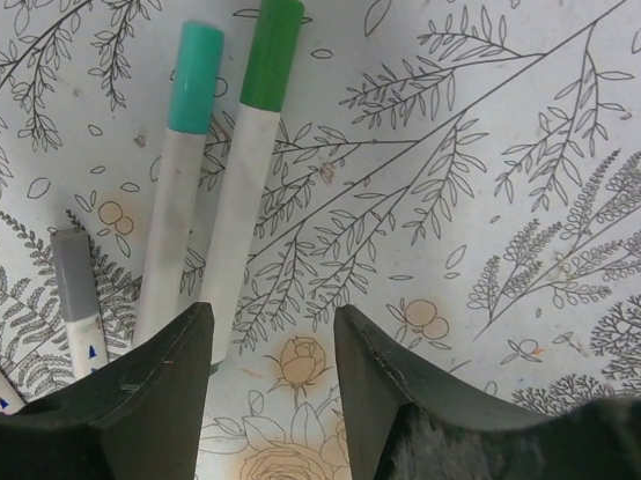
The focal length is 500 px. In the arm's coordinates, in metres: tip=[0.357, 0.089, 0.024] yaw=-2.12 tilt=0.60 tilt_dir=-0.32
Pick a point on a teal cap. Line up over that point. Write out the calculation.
Teal cap: pixel (200, 46)
Going straight down, the gripper lands at: (283, 290)
Offset right in the image ≈ -0.022 m
Offset up in the image ≈ 0.077 m
Image right, in the arm's axes = (cos(yaw), sin(yaw)) = (cos(-2.12), sin(-2.12)) = (-0.522, -0.853)
Image up, in the arm's axes = (-sin(yaw), cos(yaw)) = (0.853, -0.522)
Move = offset right × image right + offset up × image up = -0.022 × (-0.522, -0.853) + 0.077 × (0.853, -0.522) = (0.077, -0.021) m
Goal = tip + move = (0.357, 0.089) + (0.077, -0.021) = (0.434, 0.068) m
Distance to move = √(0.077² + (-0.021)²) = 0.080 m
Lined up already (within 0.02 m)? 0.080 ≥ 0.02, so no
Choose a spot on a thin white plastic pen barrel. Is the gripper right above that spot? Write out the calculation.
Thin white plastic pen barrel: pixel (282, 9)
Going straight down, the gripper lands at: (283, 290)
Offset right in the image ≈ 0.001 m
Offset up in the image ≈ 0.086 m
Image right, in the arm's axes = (cos(yaw), sin(yaw)) = (cos(-2.12), sin(-2.12)) = (-0.522, -0.853)
Image up, in the arm's axes = (-sin(yaw), cos(yaw)) = (0.853, -0.522)
Move = offset right × image right + offset up × image up = 0.001 × (-0.522, -0.853) + 0.086 × (0.853, -0.522) = (0.073, -0.046) m
Goal = tip + move = (0.357, 0.089) + (0.073, -0.046) = (0.430, 0.043) m
Distance to move = √(0.073² + (-0.046)²) = 0.086 m
Lined up (within 0.02 m)? 0.086 ≥ 0.02, so no
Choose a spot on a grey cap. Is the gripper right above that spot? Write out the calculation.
Grey cap: pixel (67, 241)
Going straight down, the gripper lands at: (283, 290)
Offset right in the image ≈ -0.072 m
Offset up in the image ≈ 0.018 m
Image right, in the arm's axes = (cos(yaw), sin(yaw)) = (cos(-2.12), sin(-2.12)) = (-0.522, -0.853)
Image up, in the arm's axes = (-sin(yaw), cos(yaw)) = (0.853, -0.522)
Move = offset right × image right + offset up × image up = -0.072 × (-0.522, -0.853) + 0.018 × (0.853, -0.522) = (0.053, 0.052) m
Goal = tip + move = (0.357, 0.089) + (0.053, 0.052) = (0.410, 0.141) m
Distance to move = √(0.053² + 0.052²) = 0.074 m
Lined up (within 0.02 m)? 0.074 ≥ 0.02, so no
